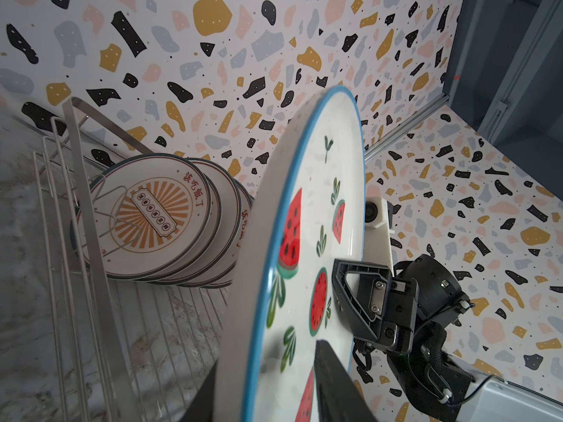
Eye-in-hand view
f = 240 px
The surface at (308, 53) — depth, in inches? approx. 21.8 inches
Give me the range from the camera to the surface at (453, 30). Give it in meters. approx. 0.738 meters
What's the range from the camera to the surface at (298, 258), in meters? approx. 0.110 meters
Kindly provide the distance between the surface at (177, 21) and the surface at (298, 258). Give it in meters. approx. 0.460 meters
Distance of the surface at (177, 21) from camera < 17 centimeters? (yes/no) no
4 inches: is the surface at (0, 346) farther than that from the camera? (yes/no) yes
